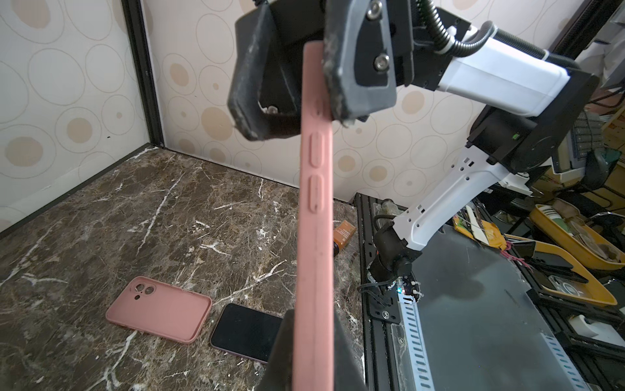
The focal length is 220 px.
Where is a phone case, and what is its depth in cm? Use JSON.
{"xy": [314, 237], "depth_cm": 6.5}
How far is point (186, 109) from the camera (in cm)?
70.7
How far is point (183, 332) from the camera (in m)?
0.36
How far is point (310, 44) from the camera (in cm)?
8.5
